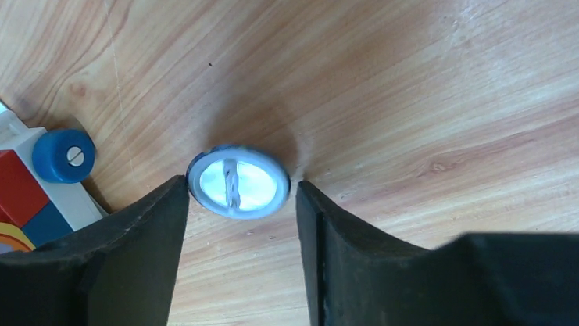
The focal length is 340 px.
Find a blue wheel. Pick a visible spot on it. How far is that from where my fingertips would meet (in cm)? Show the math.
Where the fingertips would meet: pixel (241, 184), depth ≈ 14.9 cm
Blue wheel: pixel (63, 151), depth ≈ 15.9 cm
Ahead = object depth − fingertip depth = 15.9 − 14.9 = 1.0 cm
Right of the fingertips ≈ -8.5 cm
Down from the fingertips ≈ -1.4 cm
Distance = √(ahead² + right² + down²) = √(1.0² + (-8.5)² + (-1.4)²) = 8.7 cm
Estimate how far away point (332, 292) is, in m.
0.079
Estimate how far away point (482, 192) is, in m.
0.126
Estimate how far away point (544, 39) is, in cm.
9.3
